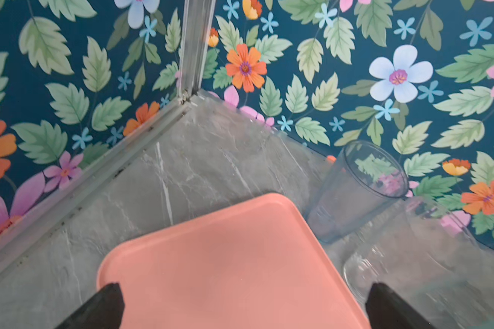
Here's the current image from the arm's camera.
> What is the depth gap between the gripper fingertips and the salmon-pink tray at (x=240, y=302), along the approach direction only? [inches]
Around 5.0 inches
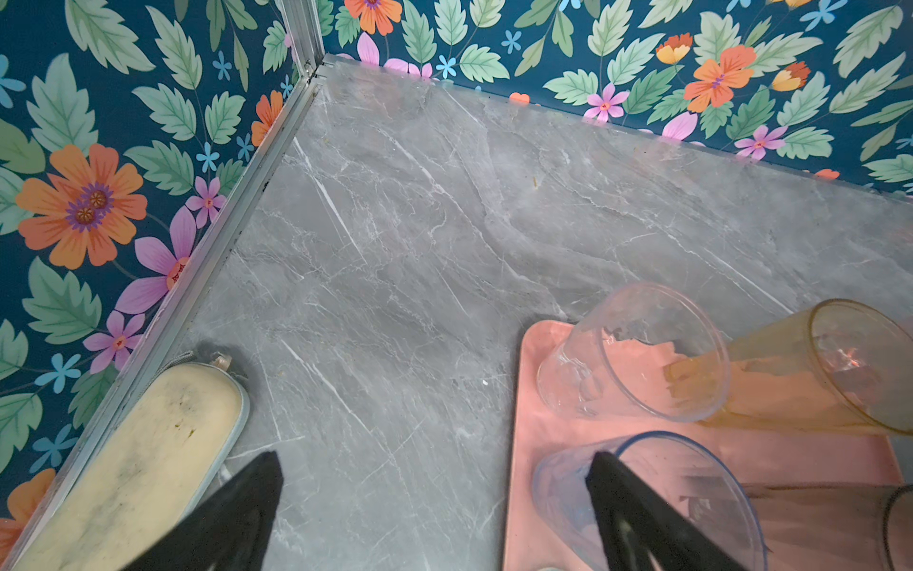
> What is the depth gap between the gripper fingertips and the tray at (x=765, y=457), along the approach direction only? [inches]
Around 5.8 inches
